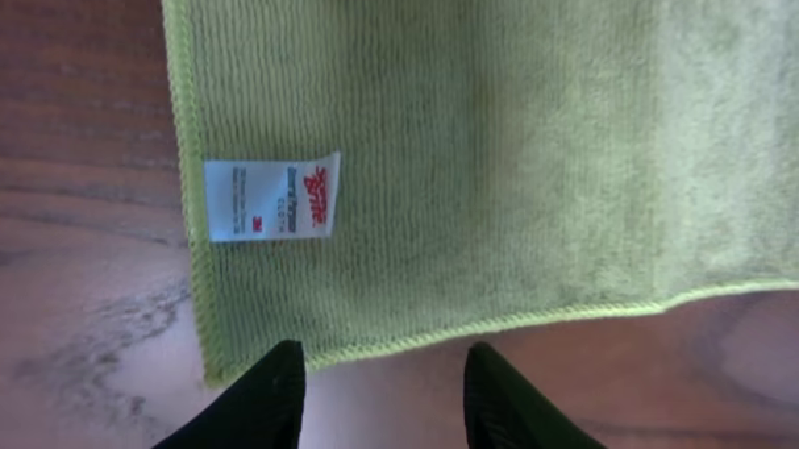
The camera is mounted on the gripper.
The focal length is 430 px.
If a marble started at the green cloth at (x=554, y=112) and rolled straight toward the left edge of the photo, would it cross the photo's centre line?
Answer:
yes
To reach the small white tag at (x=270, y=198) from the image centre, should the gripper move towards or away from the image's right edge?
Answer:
away from
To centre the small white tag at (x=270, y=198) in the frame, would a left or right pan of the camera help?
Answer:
left
